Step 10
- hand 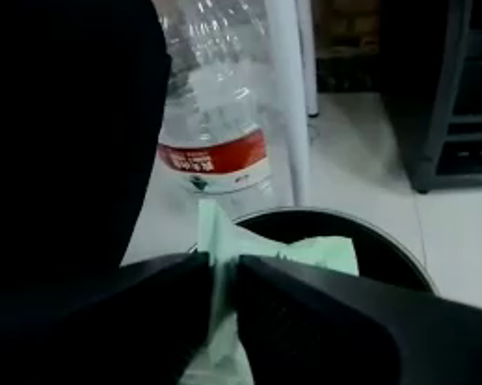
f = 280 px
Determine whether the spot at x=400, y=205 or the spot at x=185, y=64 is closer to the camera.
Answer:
the spot at x=185, y=64
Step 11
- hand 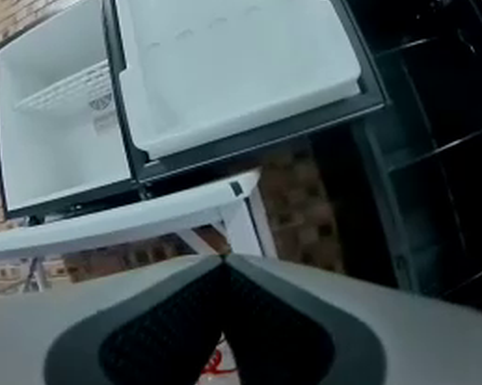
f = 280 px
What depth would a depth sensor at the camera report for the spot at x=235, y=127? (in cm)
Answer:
~37.9 cm
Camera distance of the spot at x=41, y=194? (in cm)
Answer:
~62.5 cm
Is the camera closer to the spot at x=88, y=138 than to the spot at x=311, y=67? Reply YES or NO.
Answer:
NO
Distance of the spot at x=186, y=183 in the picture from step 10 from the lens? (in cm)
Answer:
~45.0 cm
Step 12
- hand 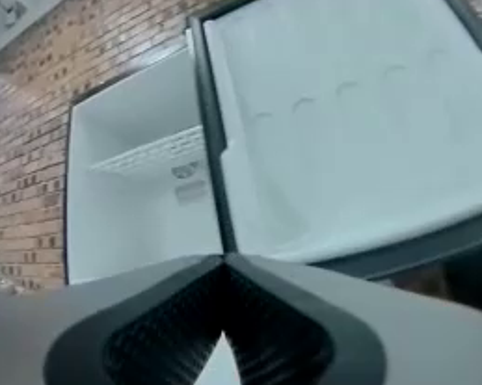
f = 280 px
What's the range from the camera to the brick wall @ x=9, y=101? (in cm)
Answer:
~134.2 cm
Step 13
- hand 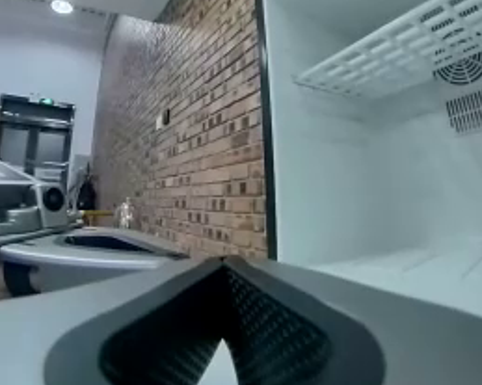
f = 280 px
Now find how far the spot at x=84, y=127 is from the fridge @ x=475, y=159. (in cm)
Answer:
~511.6 cm
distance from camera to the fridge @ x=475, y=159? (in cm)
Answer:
~30.6 cm
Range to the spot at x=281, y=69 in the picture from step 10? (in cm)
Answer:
~30.3 cm
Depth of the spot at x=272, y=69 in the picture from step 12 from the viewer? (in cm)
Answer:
~34.8 cm
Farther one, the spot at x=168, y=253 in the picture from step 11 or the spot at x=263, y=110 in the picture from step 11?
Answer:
the spot at x=168, y=253 in the picture from step 11
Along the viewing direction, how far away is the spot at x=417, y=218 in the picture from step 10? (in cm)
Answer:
~52.0 cm
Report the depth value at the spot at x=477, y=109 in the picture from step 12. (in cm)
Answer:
~24.0 cm
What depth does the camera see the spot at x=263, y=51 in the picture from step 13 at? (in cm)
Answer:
~34.7 cm
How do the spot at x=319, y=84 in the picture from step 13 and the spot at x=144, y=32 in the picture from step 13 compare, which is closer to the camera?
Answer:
the spot at x=319, y=84 in the picture from step 13
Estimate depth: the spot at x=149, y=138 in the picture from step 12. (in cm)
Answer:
~74.5 cm
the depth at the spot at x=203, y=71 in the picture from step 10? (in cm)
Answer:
~31.9 cm
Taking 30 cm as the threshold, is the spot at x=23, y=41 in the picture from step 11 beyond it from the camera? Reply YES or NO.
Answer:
YES
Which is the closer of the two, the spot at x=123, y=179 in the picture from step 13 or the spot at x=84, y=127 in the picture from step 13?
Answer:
the spot at x=123, y=179 in the picture from step 13
